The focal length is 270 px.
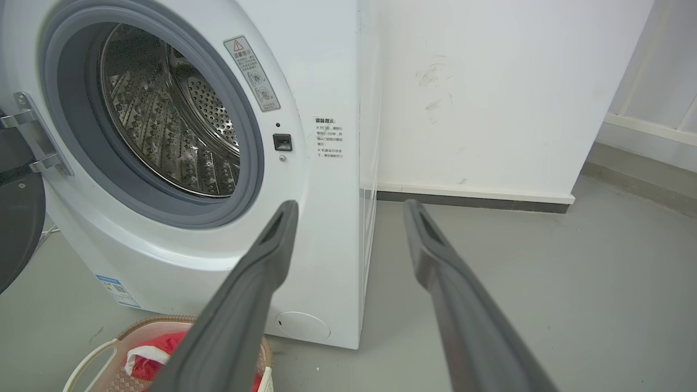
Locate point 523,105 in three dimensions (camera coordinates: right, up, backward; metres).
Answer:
(0.531, 0.261, -0.791)

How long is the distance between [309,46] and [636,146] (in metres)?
1.65

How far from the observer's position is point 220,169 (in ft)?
2.56

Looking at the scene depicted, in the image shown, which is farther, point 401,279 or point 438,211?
point 438,211

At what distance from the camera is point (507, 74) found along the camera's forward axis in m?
0.76

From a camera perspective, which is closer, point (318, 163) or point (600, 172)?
point (318, 163)

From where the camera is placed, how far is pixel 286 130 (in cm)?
33.1

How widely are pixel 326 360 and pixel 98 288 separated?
0.68 meters

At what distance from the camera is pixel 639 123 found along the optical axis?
1098 millimetres

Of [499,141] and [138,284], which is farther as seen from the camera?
[499,141]

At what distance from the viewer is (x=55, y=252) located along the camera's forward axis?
34.03 inches

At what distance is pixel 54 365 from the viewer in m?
0.55

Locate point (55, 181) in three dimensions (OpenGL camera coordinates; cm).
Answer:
(-51.3, 1.9, -44.9)

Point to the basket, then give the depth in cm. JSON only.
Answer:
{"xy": [103, 348], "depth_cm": 43.3}

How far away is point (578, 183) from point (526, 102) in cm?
60.1

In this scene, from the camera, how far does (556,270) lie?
0.74 meters

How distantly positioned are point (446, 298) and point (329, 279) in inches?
15.39

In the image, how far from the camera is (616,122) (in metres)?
1.15
